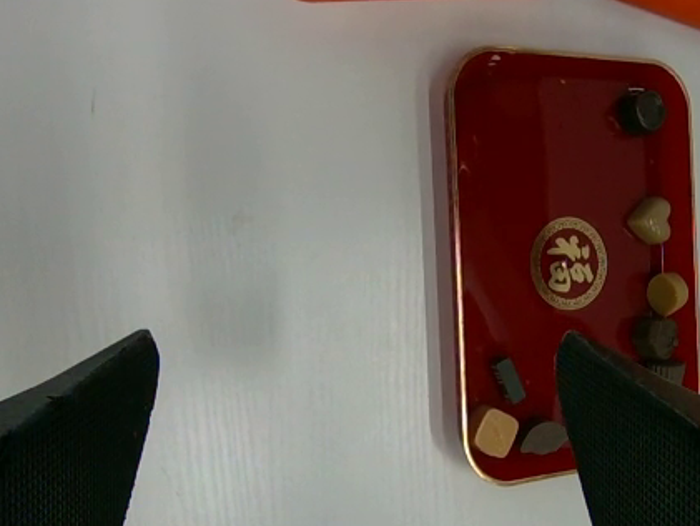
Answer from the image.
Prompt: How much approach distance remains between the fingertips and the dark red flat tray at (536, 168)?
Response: 20.8 cm.

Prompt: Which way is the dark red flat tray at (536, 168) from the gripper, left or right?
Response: Right.

